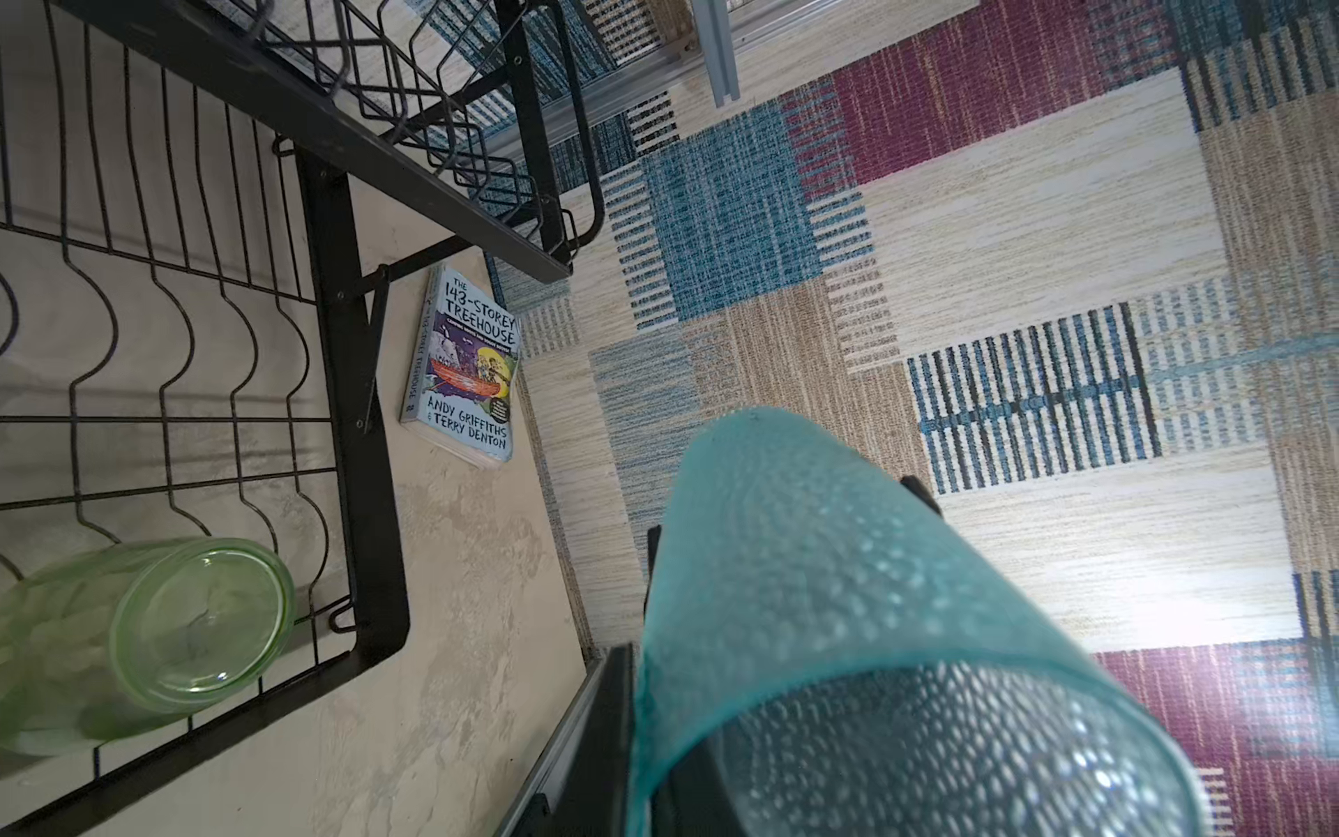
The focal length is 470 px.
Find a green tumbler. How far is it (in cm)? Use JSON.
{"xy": [141, 629], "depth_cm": 17.8}
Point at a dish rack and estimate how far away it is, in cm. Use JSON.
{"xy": [150, 420], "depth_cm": 27.1}
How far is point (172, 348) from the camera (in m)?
0.289
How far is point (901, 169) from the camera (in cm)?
55.4
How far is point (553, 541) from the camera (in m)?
0.664
